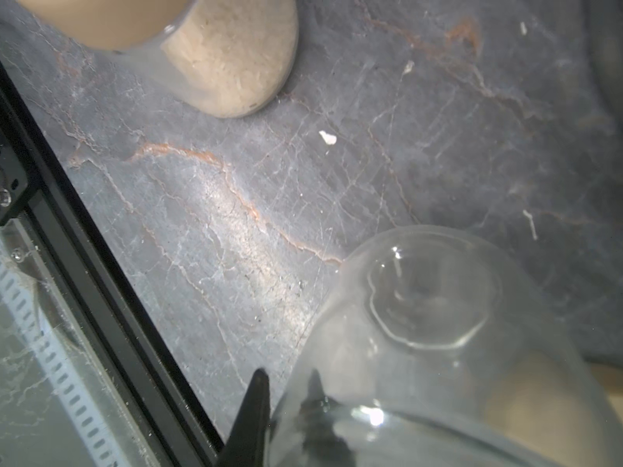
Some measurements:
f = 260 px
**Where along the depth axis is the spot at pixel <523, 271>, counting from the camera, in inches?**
~6.1 in.

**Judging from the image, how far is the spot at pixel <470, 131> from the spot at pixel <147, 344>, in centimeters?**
~26.5 cm.

